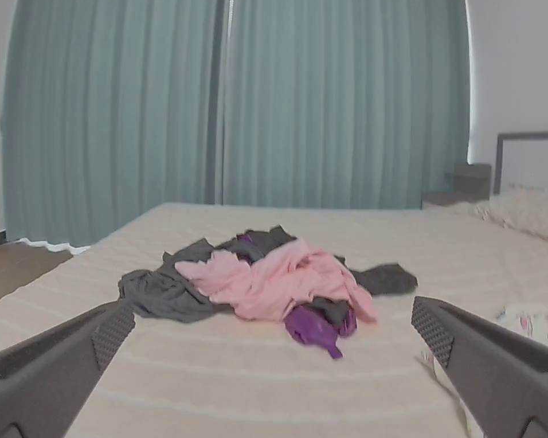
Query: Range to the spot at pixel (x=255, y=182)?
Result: About 178 cm
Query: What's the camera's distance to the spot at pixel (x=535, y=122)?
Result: About 124 cm
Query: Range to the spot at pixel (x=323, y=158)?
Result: About 178 cm
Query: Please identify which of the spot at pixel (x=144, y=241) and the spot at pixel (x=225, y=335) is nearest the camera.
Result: The spot at pixel (x=225, y=335)
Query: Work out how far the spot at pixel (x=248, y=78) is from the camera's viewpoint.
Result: About 163 cm
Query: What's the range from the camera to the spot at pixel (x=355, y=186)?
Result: About 184 cm
